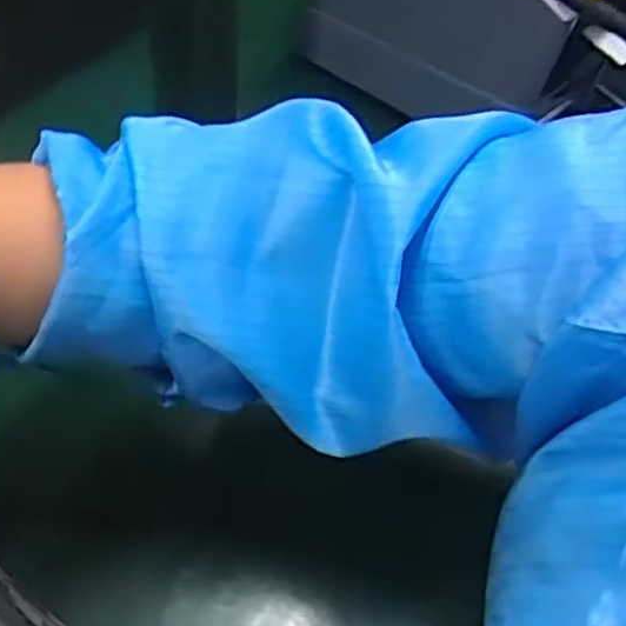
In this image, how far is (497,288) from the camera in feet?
0.851

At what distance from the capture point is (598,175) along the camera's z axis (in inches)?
9.75

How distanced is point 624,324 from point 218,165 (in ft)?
0.464

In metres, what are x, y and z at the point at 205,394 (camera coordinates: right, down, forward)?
(-0.043, 0.032, 0.312)

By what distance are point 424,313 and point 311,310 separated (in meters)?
0.043

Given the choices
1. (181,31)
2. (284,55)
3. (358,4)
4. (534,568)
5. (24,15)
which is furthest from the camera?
(24,15)

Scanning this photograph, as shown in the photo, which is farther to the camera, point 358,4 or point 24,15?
point 24,15

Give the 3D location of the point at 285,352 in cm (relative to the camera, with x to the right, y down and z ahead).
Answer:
(-1.1, 1.4, 29.3)

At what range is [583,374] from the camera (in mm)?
260

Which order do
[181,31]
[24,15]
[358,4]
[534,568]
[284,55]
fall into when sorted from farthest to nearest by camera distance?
[24,15]
[284,55]
[358,4]
[181,31]
[534,568]

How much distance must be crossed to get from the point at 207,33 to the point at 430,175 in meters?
0.265

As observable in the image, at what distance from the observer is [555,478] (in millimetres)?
270

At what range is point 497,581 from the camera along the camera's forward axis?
0.949 feet

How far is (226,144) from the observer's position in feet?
0.954

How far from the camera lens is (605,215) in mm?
239

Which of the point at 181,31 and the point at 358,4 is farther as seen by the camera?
the point at 358,4

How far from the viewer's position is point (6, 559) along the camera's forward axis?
36.4cm

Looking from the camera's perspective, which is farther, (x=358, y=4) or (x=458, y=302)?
(x=358, y=4)

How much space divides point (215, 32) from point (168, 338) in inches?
10.80

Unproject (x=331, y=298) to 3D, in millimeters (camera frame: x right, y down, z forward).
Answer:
(6, -6, 304)

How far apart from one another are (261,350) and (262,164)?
6.8cm

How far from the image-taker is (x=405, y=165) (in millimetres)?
292
